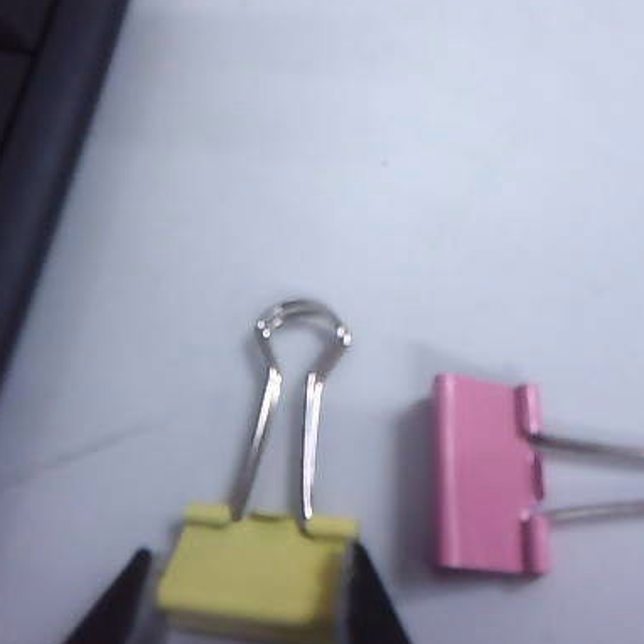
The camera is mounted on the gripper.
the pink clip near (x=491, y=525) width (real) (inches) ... 0.6
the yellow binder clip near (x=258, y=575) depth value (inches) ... 4.0
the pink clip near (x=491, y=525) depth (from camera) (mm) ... 99
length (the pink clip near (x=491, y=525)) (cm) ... 2.5
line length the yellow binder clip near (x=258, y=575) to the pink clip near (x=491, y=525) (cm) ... 3.1
